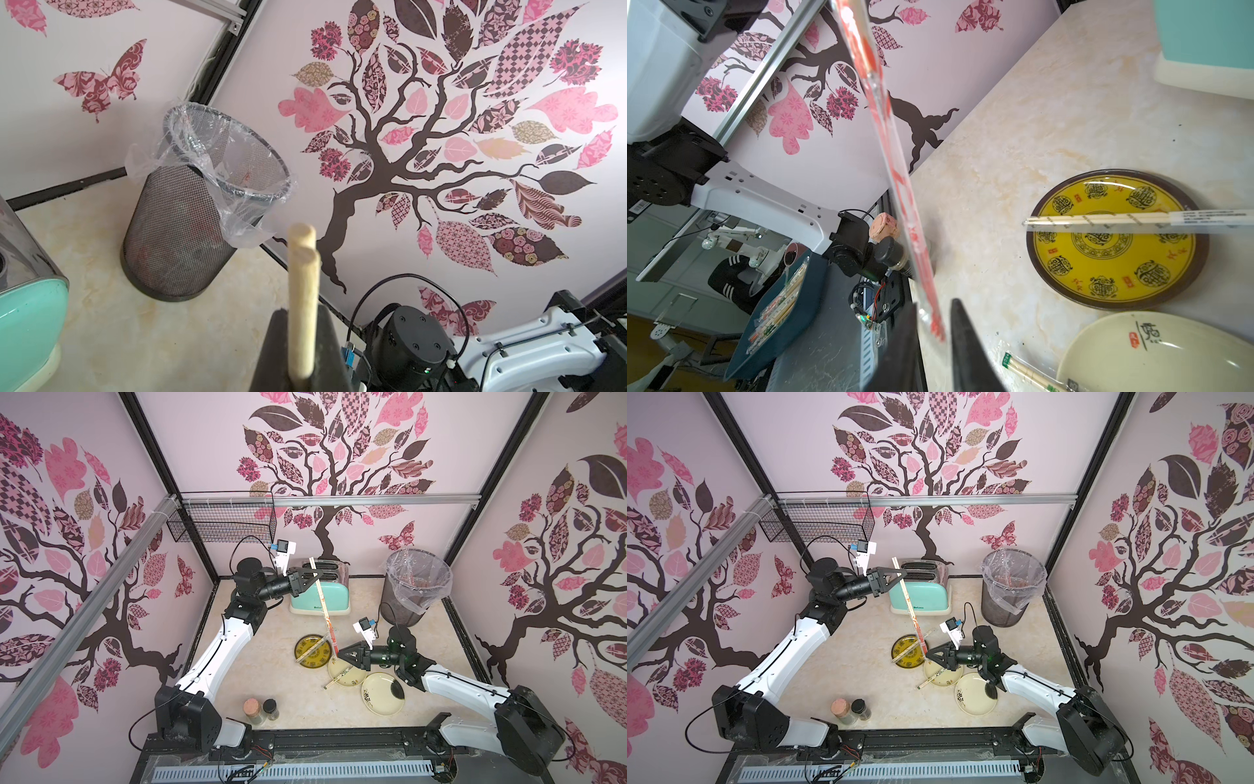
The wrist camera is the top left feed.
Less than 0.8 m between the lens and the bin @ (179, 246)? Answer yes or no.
yes
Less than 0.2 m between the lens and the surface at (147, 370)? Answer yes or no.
no
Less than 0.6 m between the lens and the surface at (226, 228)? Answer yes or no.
yes
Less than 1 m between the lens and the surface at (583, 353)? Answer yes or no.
yes
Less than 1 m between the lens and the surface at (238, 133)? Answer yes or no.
yes
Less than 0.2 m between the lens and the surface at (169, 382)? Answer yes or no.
no
